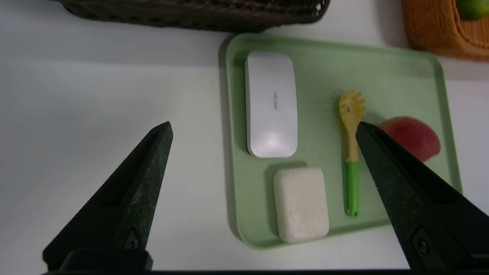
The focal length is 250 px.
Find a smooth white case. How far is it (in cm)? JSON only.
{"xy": [269, 67], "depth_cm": 29.5}
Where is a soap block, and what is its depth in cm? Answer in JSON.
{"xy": [299, 189], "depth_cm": 29.0}
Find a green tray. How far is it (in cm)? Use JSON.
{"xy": [396, 75], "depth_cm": 39.8}
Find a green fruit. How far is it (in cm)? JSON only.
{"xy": [469, 12], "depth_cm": 39.2}
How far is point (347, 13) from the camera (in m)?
0.390
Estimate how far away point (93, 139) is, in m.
0.261
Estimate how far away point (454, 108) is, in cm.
42.9
